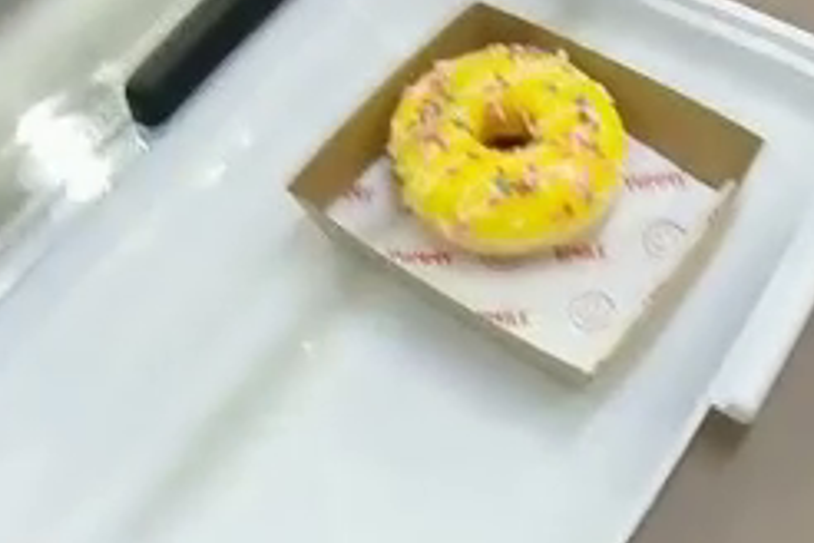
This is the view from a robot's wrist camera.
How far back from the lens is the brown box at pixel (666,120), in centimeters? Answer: about 46.4 cm
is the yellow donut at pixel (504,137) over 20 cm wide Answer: no
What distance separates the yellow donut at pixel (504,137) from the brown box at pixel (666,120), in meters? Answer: about 0.068 m
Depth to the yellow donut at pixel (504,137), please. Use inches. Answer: about 18.5 in
